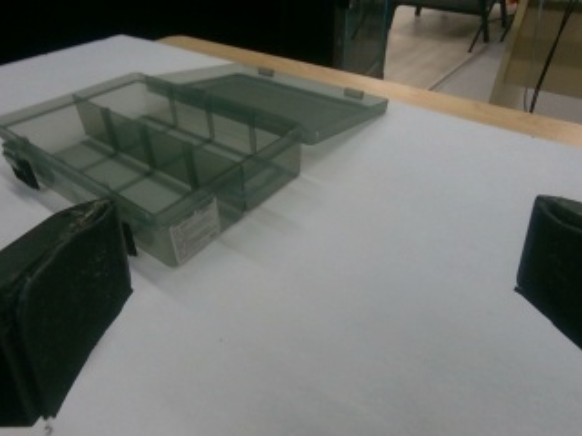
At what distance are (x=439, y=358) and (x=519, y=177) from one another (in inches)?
7.12

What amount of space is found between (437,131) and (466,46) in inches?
116.80

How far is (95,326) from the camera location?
0.243 feet

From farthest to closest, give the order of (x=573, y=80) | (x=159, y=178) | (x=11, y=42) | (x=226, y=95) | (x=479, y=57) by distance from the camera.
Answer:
(x=479, y=57), (x=573, y=80), (x=11, y=42), (x=226, y=95), (x=159, y=178)

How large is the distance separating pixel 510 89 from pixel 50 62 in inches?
55.34

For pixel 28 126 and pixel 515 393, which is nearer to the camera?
pixel 515 393

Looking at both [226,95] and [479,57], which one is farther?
[479,57]

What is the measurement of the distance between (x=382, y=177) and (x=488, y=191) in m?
0.075

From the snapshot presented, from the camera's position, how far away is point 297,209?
27.1cm

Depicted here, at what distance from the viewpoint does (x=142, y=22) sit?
0.941 metres

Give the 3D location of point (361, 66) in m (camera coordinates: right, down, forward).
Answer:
(0.325, -0.705, 1.828)

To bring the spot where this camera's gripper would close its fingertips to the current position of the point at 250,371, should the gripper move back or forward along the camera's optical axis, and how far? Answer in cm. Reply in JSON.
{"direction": "forward", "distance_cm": 6.5}

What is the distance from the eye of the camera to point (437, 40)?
9.746 ft

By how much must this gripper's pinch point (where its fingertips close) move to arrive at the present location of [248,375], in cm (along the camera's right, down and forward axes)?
(-2.9, 6.4, 6.4)

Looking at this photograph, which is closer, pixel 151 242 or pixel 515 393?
pixel 515 393

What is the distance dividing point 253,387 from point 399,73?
8.396ft

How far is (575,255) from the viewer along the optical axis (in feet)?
0.238

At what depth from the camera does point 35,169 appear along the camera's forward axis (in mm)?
283

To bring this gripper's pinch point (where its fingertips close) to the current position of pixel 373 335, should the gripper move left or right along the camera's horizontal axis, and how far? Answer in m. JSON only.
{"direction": "right", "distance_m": 0.030}

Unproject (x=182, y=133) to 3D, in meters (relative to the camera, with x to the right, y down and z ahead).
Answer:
(-0.098, -0.077, 0.358)

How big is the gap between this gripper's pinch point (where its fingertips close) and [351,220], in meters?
0.151

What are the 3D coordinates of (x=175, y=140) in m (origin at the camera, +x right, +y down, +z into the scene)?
(-0.079, -0.053, 0.270)

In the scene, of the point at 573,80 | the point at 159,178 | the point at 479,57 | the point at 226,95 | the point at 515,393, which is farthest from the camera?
the point at 479,57

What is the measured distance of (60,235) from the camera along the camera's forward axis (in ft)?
0.223

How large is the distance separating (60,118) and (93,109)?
0.034 m

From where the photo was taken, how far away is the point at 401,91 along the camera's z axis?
48.5 cm

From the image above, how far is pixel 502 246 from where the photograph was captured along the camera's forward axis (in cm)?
23.5
